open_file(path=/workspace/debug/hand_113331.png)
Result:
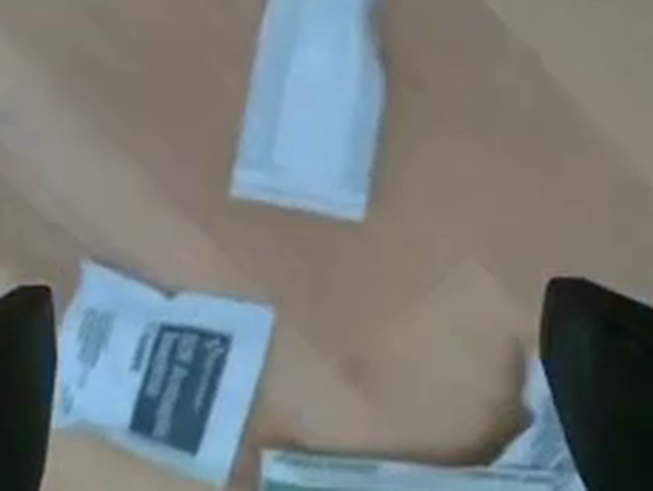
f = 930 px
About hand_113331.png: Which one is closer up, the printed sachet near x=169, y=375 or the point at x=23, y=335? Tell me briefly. The point at x=23, y=335 is nearer the lens.
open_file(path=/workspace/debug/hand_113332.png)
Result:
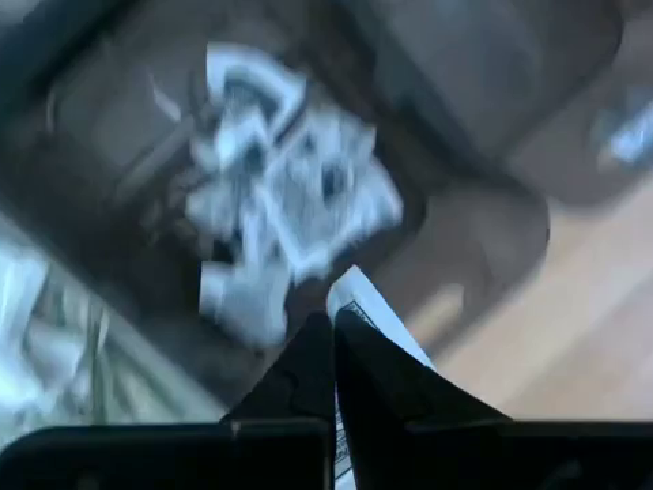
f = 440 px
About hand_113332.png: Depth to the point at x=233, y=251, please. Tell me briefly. The depth is 0.217 m.
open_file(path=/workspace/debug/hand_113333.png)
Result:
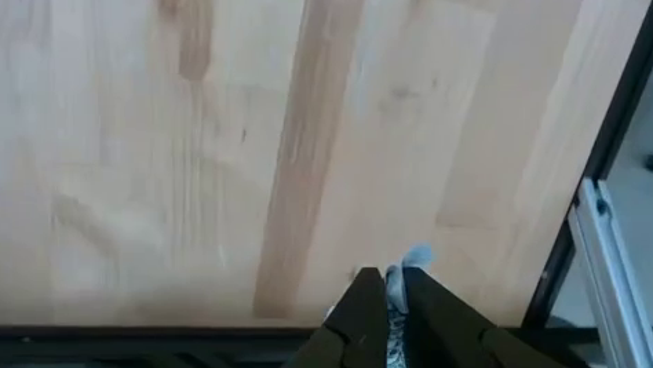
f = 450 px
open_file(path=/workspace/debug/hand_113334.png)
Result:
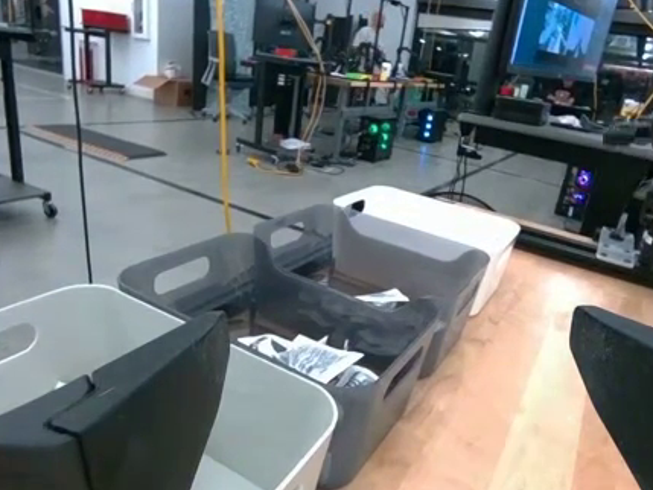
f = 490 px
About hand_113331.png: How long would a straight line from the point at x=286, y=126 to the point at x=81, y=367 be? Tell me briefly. Close to 0.083 m.
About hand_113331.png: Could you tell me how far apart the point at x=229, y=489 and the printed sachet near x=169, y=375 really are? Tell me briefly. My estimate is 0.038 m.
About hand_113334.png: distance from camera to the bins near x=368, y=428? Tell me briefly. Looks like 0.275 m.
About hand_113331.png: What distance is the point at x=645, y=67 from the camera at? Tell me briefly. Looks like 0.238 m.
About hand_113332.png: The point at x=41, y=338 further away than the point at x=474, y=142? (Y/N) N.
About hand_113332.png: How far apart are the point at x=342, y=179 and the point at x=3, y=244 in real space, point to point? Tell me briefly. Just about 0.153 m.
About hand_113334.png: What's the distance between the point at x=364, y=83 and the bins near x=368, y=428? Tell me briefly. It comes to 3.417 m.
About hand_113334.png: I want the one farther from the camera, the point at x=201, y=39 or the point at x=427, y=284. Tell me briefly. The point at x=201, y=39, by depth.
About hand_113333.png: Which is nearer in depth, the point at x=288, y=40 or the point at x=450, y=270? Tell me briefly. It's the point at x=288, y=40.
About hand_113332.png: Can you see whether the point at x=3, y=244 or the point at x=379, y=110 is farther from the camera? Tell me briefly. Probably the point at x=379, y=110.
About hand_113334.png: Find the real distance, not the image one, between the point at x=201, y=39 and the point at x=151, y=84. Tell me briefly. I get 0.684 m.
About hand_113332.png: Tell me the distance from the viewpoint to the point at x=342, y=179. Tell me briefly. 0.217 m or so.
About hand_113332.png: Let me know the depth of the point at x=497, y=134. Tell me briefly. I'd estimate 0.242 m.
